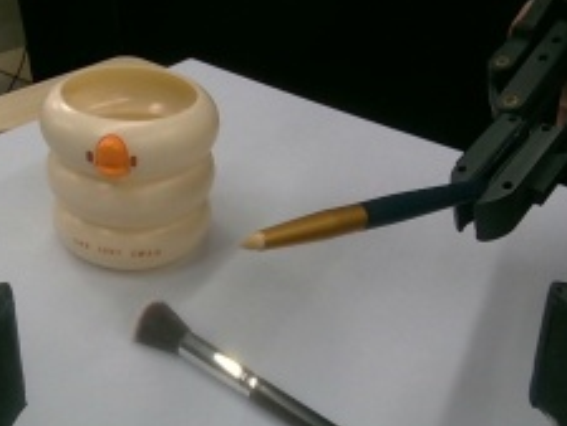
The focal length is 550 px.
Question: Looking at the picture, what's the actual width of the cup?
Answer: 95 millimetres, roughly.

